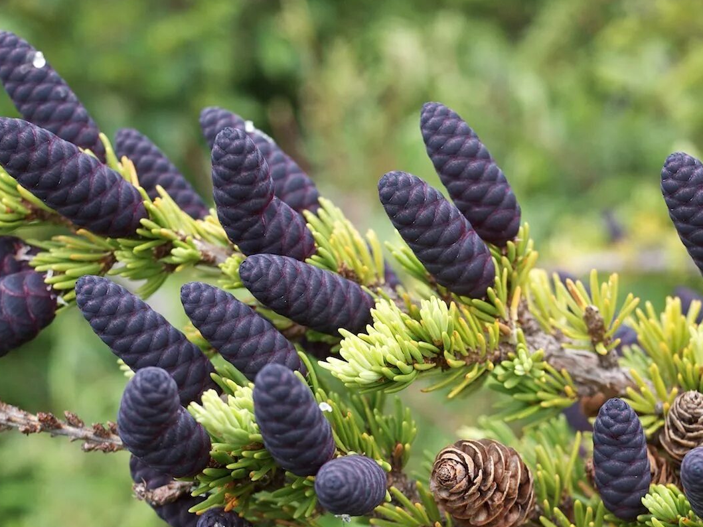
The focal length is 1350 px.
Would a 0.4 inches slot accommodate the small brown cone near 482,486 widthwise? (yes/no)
No
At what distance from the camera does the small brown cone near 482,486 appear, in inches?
Estimated at 12.4 inches.
